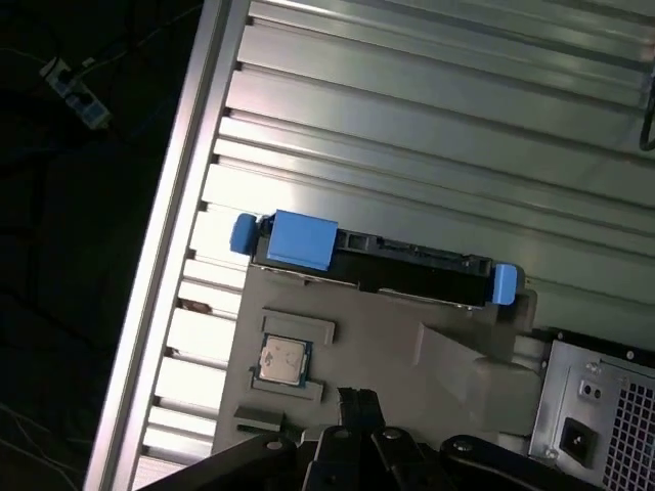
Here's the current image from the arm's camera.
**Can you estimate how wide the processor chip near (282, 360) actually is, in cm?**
Approximately 3.6 centimetres.

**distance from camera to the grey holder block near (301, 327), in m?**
Approximately 0.308 metres.

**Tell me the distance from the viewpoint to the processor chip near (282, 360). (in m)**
Approximately 0.306 metres.

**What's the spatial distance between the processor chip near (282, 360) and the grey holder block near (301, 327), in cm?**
Approximately 2.8 centimetres.

